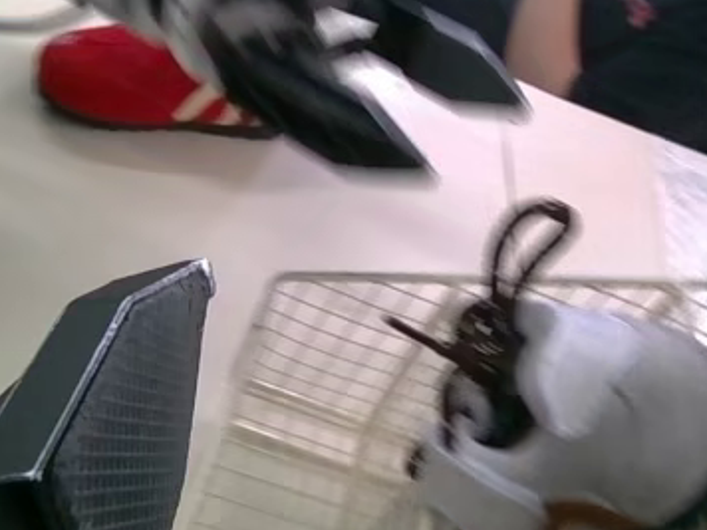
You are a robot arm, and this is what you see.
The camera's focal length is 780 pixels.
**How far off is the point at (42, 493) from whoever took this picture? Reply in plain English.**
Estimated at 6.4 cm.

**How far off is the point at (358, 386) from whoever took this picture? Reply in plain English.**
Estimated at 42.2 cm.

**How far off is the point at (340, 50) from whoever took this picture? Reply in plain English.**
Estimated at 29.4 cm.

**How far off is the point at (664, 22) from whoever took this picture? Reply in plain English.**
Estimated at 87.7 cm.

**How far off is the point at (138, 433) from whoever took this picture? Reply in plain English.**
Estimated at 8.1 cm.

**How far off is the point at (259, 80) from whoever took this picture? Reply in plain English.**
Estimated at 25.5 cm.

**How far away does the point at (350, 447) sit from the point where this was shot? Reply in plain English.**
Depth: 39.7 cm.

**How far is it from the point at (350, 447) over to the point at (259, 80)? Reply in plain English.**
My estimate is 21.1 cm.

